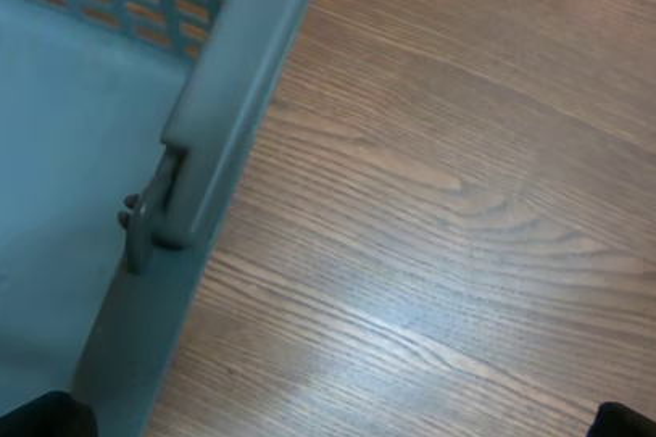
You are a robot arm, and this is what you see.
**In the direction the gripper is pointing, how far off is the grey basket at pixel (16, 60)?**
approx. 32.6 cm

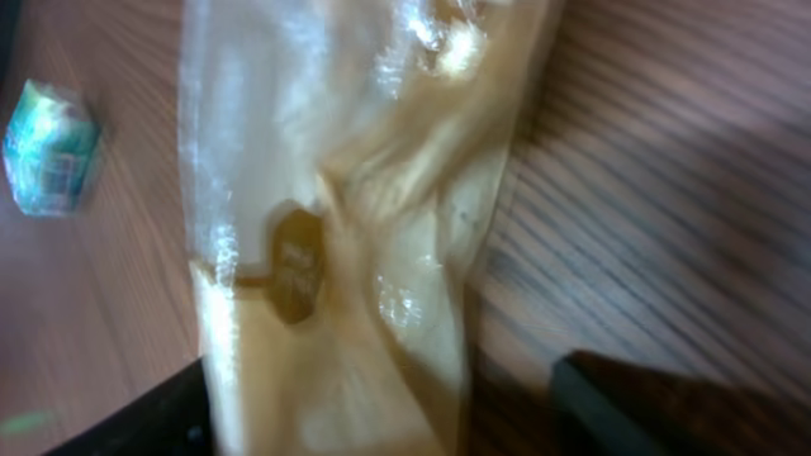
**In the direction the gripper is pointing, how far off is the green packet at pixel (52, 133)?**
approx. 17.9 cm

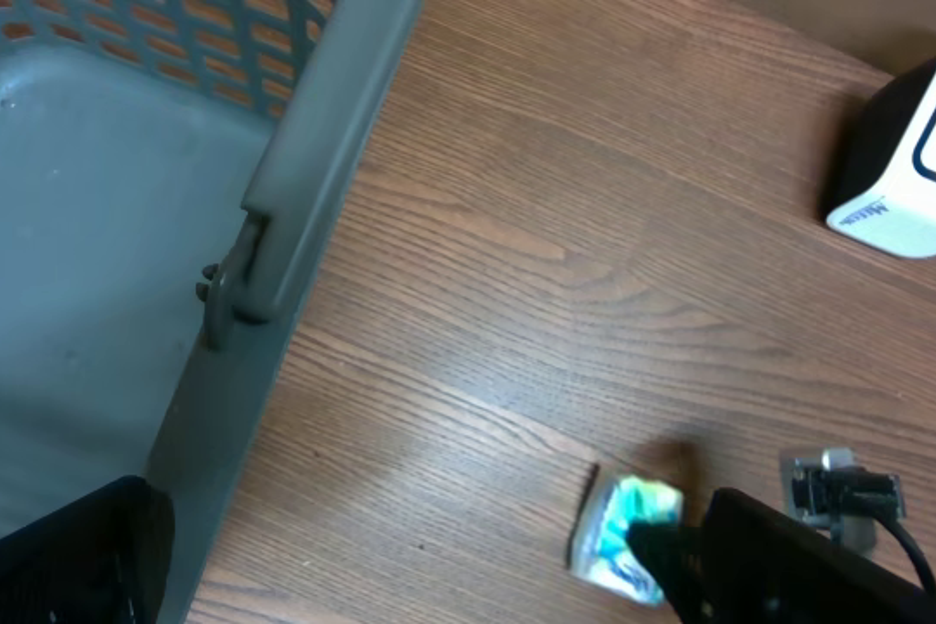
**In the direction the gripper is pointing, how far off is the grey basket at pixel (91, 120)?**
approx. 32.6 cm

